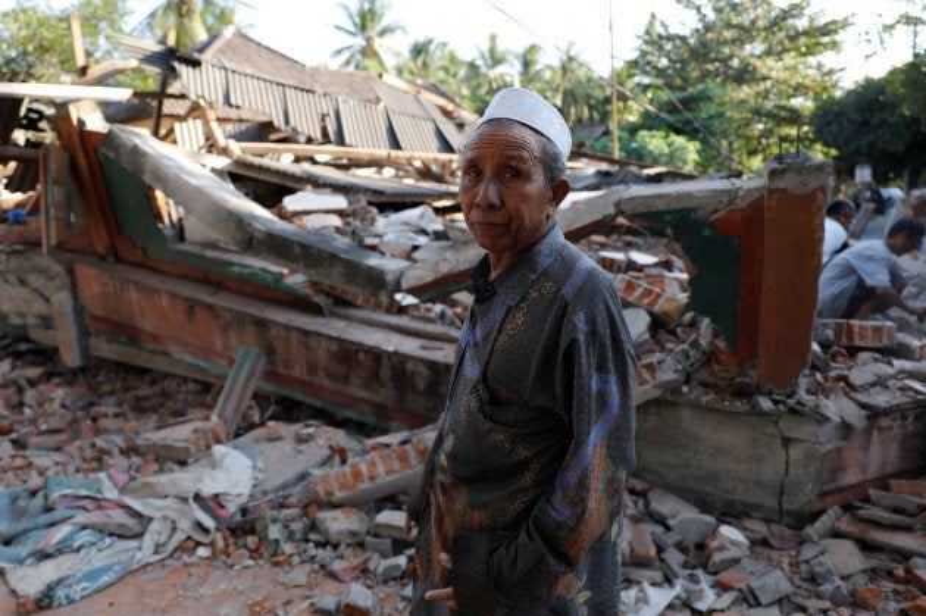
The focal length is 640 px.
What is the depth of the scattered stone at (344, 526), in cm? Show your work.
Opposite edges: (314, 523), (369, 523)
Actual size: about 27.5 cm
Apparent size = 369 - 314 = 55 px
Distance from the camera = focal length * actual size / apparent size = 640 * 27.5 / 55 = 320.0 cm
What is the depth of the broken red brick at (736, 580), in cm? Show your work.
Opposite edges: (715, 581), (752, 576)
Actual size: about 17.8 cm
Apparent size = sqrt((752 - 715)^2 + (581 - 576)^2) = 37 px
Distance from the camera = focal length * actual size / apparent size = 640 * 17.8 / 37 = 307.9 cm
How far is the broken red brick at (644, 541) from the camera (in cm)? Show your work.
Opposite edges: (642, 523), (642, 565)
Actual size: about 20.0 cm
Apparent size = 565 - 523 = 42 px
Distance from the camera = focal length * actual size / apparent size = 640 * 20.0 / 42 = 304.8 cm
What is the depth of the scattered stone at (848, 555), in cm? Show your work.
Opposite edges: (832, 538), (852, 575)
Actual size: about 20.8 cm
Apparent size = sqrt((852 - 832)^2 + (575 - 538)^2) = 42 px
Distance from the camera = focal length * actual size / apparent size = 640 * 20.8 / 42 = 317.0 cm
